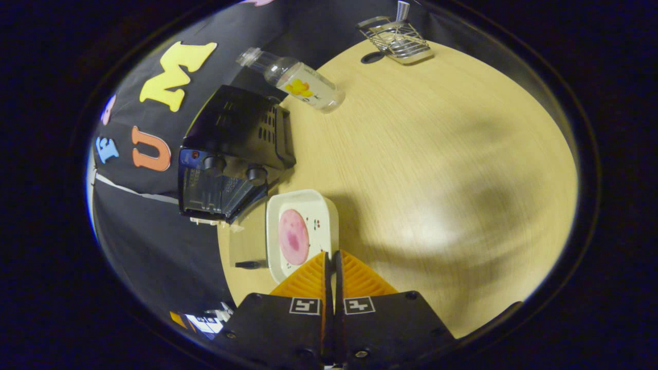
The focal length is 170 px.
camera proximity the spot at pixel (311, 126) vs the spot at pixel (341, 191): The spot at pixel (341, 191).
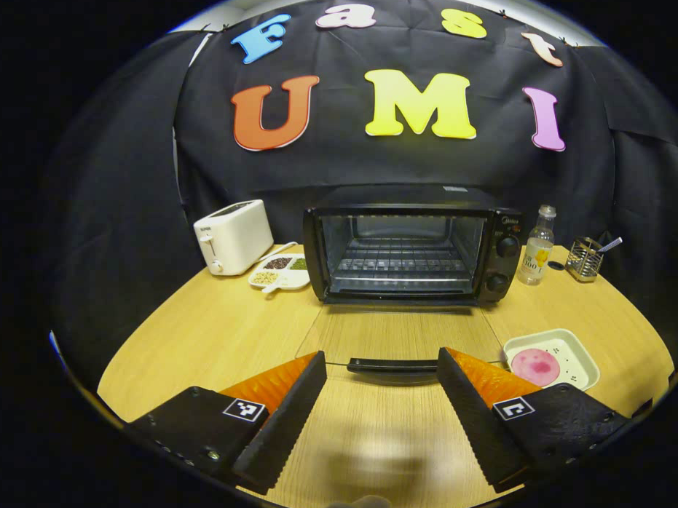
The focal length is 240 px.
camera proximity the open oven at (405, 252) vs the counter at (212, 340): The counter.
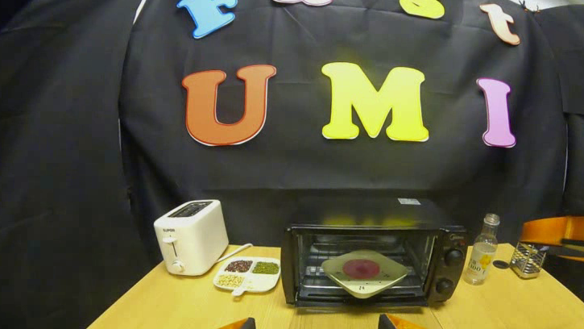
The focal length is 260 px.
camera proximity the white toaster at (190, 237) vs the spot at pixel (452, 128): The white toaster at (190, 237).
